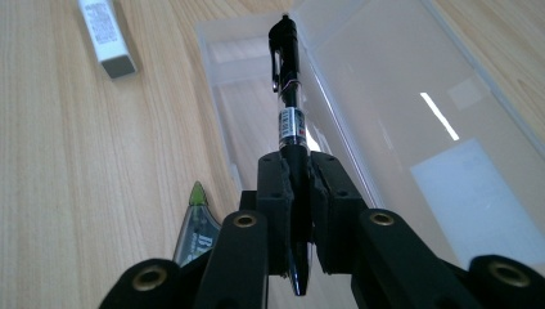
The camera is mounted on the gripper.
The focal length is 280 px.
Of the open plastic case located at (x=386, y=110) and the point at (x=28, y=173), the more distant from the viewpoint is the open plastic case located at (x=386, y=110).
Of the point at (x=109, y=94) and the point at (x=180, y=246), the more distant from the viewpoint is the point at (x=109, y=94).
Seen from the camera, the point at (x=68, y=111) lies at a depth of 182 mm.
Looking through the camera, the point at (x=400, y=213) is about 169 mm away.
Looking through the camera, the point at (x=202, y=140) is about 180 mm away.
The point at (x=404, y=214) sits 169 mm from the camera.
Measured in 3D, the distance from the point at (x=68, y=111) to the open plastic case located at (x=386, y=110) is 218 mm.
